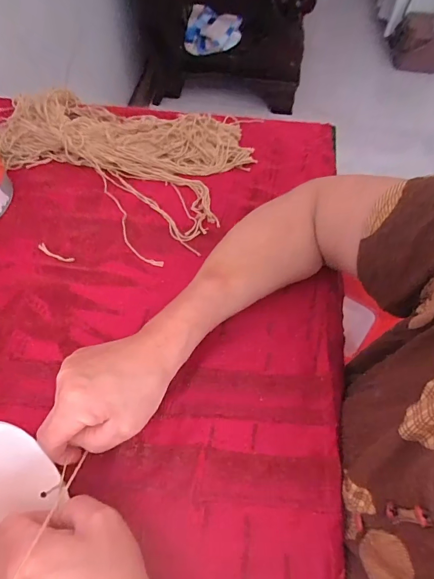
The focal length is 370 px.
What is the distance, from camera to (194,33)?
4.818 ft

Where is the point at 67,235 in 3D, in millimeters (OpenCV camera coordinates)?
(-175, -63, 433)

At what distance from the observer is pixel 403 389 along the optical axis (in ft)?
0.86

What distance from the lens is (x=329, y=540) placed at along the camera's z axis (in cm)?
27.6

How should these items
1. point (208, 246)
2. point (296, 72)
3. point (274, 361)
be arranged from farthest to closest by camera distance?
point (296, 72) → point (208, 246) → point (274, 361)

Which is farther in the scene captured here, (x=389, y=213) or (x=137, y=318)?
(x=137, y=318)

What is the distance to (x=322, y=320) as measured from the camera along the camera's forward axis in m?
0.37

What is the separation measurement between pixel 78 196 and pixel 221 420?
1.040ft

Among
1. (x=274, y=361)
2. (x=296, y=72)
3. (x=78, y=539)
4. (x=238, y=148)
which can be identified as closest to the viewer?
(x=78, y=539)

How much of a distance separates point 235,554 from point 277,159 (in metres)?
0.43

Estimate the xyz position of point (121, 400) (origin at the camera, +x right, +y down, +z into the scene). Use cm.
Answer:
(-7.0, 8.1, 27.2)

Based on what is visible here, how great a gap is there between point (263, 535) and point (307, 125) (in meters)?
0.49

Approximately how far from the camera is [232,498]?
0.961 feet

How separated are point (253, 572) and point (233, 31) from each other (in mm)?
1864

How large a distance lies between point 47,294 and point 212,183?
0.768ft

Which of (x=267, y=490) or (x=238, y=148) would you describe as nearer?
(x=267, y=490)

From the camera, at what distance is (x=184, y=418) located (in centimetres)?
32.5

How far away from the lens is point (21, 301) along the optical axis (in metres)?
0.39

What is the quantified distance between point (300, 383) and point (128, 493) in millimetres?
171

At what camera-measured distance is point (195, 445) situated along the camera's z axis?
314 mm

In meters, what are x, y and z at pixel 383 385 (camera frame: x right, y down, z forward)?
(0.128, 0.074, 0.284)

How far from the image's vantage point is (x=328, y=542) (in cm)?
27.6
